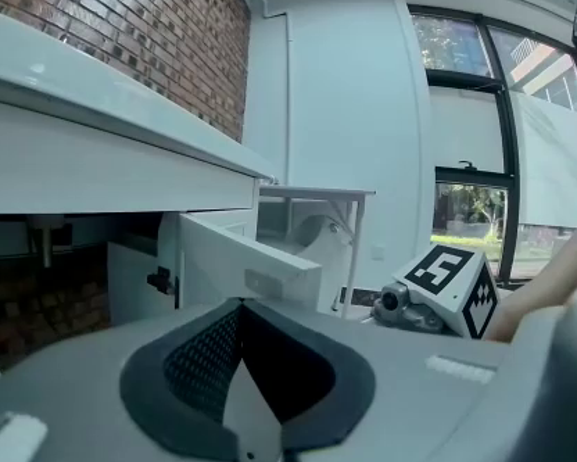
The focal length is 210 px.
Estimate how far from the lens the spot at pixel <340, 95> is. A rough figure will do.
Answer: 53 inches.
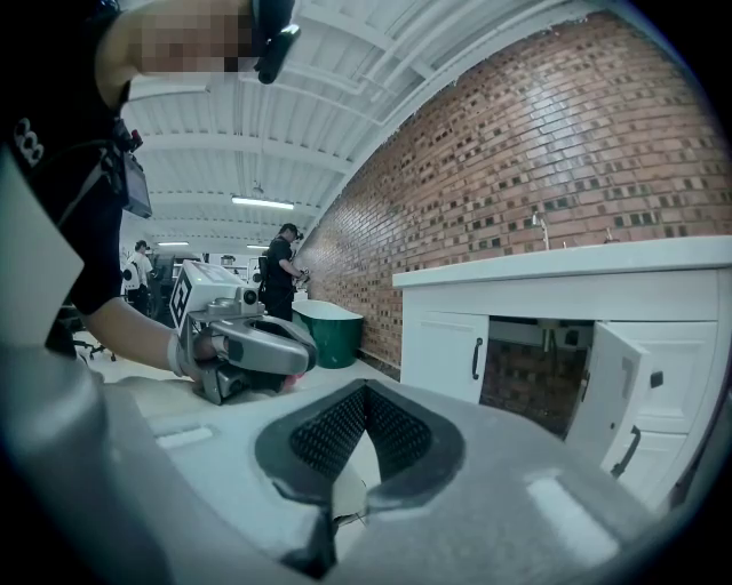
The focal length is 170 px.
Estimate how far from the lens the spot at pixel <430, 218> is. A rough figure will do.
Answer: 44 inches.
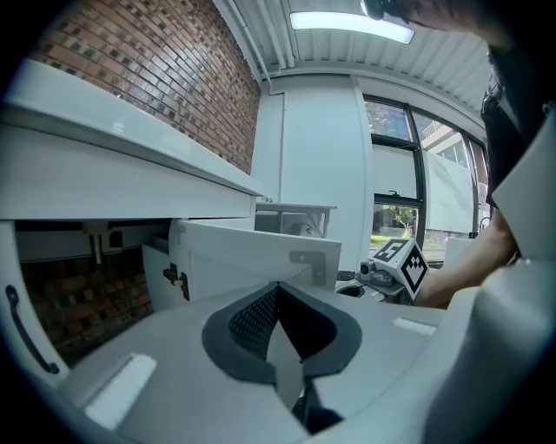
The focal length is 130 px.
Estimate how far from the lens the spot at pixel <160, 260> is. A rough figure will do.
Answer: 10 inches.
